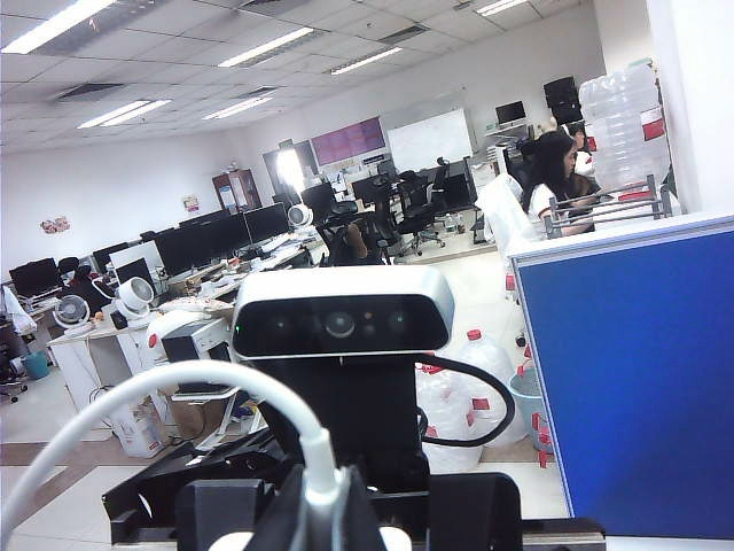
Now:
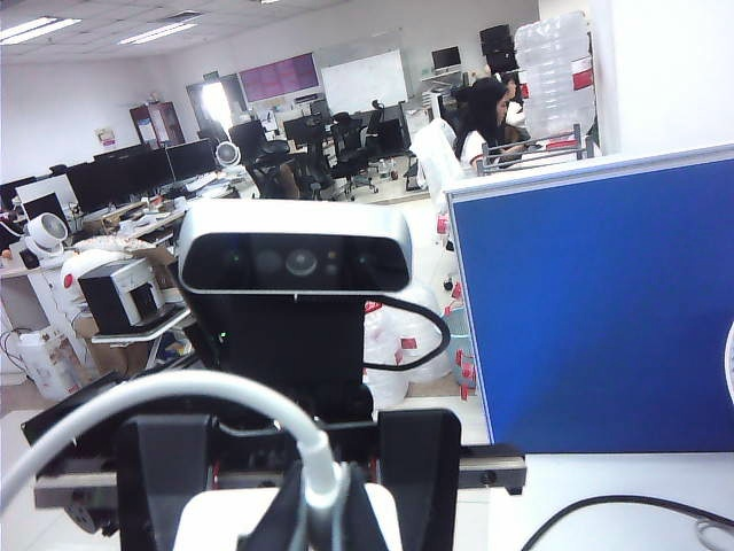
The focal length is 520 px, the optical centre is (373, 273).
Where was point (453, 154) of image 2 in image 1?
[520, 208]
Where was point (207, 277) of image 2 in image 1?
moved
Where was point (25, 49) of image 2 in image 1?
[121, 130]
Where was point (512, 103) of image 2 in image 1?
[580, 153]
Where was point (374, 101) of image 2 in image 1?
[439, 158]
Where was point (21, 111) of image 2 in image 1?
[116, 184]
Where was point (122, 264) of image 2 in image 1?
[201, 324]
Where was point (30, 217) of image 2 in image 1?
[121, 281]
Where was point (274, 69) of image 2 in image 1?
[343, 134]
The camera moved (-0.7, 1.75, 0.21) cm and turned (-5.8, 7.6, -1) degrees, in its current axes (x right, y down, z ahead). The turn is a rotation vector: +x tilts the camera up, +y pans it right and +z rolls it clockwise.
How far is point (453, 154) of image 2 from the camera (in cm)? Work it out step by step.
In image 1: (520, 208)
Lens distortion: small
Without the rotation = (520, 208) rotated by (5.8, -7.6, 1) degrees = (451, 158)
Disparity in y = 158 - 154 = 4 px, too small to triangulate
Depth ~ 255.1 cm
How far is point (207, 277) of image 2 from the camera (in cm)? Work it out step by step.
In image 1: it moved, so can't triangulate
Depth ~ 17.1 cm
